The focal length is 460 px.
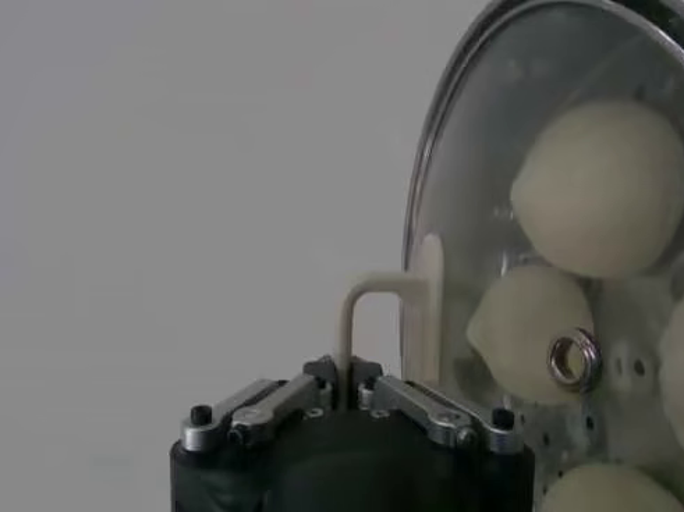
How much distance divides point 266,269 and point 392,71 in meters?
0.251

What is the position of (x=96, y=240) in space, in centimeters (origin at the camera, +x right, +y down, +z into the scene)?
(-25.1, -1.6, 45.2)

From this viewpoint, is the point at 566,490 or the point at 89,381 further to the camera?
the point at 89,381

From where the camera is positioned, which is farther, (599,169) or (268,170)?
(268,170)

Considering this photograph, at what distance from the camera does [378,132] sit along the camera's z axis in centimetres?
49.6

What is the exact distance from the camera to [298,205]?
0.485 m

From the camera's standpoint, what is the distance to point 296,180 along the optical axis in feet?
1.588

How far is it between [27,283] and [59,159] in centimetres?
13.1

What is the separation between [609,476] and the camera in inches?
7.76

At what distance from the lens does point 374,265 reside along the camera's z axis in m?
0.497

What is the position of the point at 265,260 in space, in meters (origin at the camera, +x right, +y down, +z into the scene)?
(-0.081, 0.005, 0.480)

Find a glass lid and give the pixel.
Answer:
[592,195]

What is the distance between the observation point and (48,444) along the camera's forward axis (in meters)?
0.452

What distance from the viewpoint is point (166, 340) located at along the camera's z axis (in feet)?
1.527

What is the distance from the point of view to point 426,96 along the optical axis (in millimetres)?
502

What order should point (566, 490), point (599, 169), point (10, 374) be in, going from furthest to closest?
point (10, 374) → point (566, 490) → point (599, 169)

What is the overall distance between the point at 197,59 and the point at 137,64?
61 mm

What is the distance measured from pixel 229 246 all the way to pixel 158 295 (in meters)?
0.089
